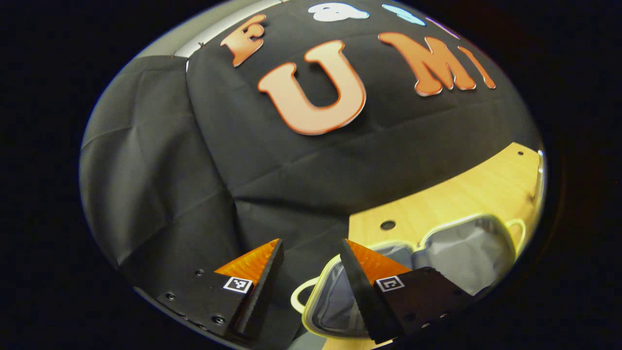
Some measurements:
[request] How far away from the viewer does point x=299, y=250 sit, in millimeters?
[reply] about 572 mm
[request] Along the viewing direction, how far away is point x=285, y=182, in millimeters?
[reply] about 554 mm
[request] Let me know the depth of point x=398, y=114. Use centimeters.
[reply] about 39.3 cm
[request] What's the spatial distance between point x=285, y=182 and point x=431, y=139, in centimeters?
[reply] about 55.5 cm
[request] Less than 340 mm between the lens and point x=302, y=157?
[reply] no
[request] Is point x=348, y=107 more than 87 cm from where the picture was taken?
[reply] no
